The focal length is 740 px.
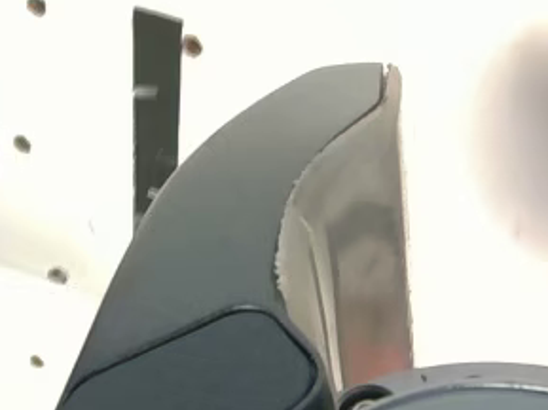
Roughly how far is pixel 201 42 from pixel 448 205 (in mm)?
110

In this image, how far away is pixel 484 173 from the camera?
26.1 cm

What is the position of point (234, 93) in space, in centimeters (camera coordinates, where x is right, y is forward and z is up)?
(-1.5, 28.3, 4.2)

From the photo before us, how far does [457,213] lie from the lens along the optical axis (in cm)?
27.4

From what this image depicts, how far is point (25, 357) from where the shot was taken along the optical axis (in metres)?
0.418

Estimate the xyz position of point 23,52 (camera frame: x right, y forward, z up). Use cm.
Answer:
(-9.9, 30.9, 6.1)

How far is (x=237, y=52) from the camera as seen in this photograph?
0.272m

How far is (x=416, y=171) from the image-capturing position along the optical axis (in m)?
0.271

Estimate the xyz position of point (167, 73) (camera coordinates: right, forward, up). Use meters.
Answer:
(-0.040, 0.288, 0.050)

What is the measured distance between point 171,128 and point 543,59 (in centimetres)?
14.7

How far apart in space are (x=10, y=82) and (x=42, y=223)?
70mm

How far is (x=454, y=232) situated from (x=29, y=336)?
23.7 cm

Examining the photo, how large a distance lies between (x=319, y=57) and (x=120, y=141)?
0.322 feet

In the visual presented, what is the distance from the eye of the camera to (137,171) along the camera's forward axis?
1.052 feet

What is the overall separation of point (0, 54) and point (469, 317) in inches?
8.56

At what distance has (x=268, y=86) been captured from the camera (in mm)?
275

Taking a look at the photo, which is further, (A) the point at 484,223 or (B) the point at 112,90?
(B) the point at 112,90

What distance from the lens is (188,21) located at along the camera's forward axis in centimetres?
27.3

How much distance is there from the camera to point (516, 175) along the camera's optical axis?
257mm
